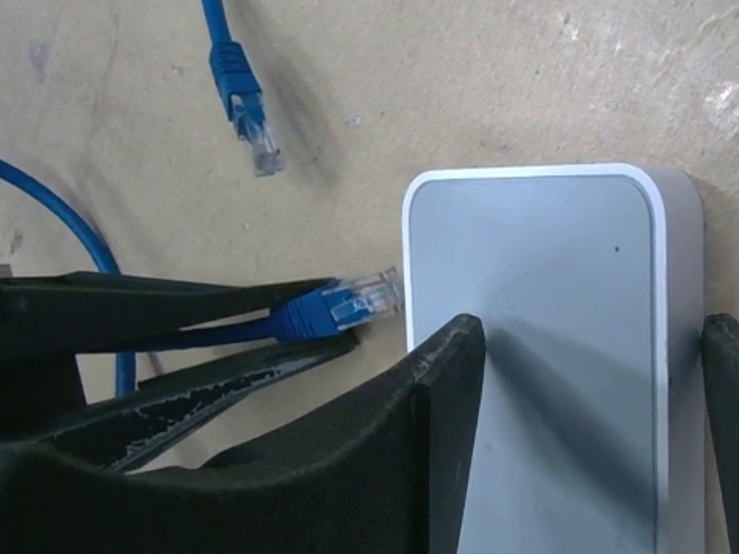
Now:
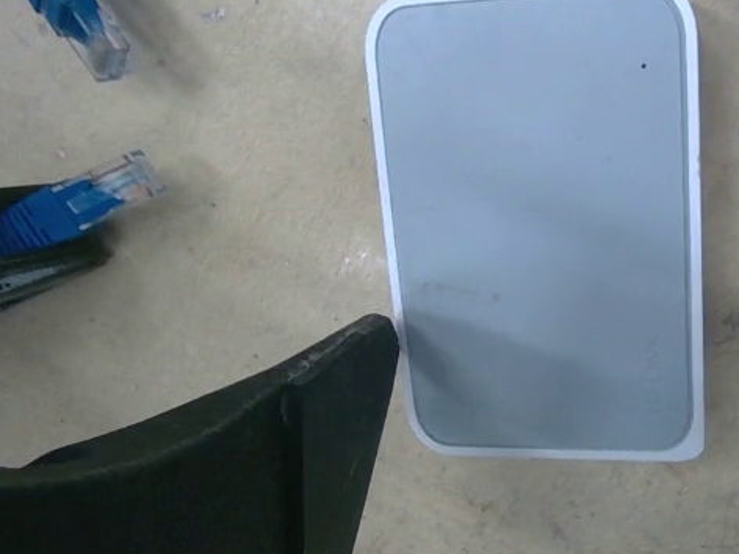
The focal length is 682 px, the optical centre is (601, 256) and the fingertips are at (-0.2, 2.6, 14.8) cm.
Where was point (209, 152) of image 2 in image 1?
[337, 235]
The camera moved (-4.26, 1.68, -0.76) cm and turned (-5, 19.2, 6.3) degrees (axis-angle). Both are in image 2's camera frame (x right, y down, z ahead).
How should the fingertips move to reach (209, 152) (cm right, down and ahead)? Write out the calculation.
Match in image 1: (337, 235)
Lens distortion: small
Corrected for the turn = (337, 235) rotated by (5, -19.2, -6.3) degrees = (15, 214)
Shift in x = 15 - 209 = -194 px
Pixels from centre = 15 - 601 = -586 px
Depth = (focal length × move right - pixels from centre × move ahead) / shift = (682 × (-4.26) - (-586) × (-0.76)) / (-194) = (-2905.32 - 445.36) / (-194) = -3350.68 / (-194) = 17.3 cm
Right of the camera ≈ -10.1 cm
Down from the camera ≈ -2.7 cm
From the fingertips = (right, down, depth) - fingertips = (-10.1, -2.7, 17.3) - (-0.2, 2.6, 14.8) = (-9.9, -5.3, 2.5) cm
Between the fingers? no
